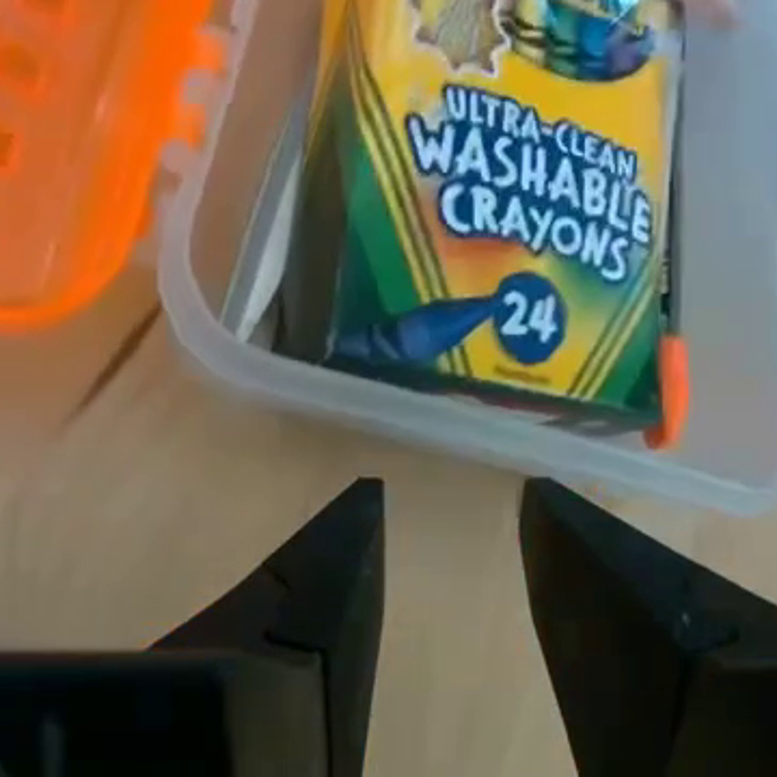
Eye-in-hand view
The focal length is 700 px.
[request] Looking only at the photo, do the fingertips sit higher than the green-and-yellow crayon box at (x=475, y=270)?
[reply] no
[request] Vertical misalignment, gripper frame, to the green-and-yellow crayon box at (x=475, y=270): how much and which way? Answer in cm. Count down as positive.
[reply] -3.5
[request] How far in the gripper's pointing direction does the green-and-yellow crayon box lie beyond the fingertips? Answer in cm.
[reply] 2.3
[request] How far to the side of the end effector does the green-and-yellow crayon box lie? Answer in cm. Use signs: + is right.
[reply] 0.6
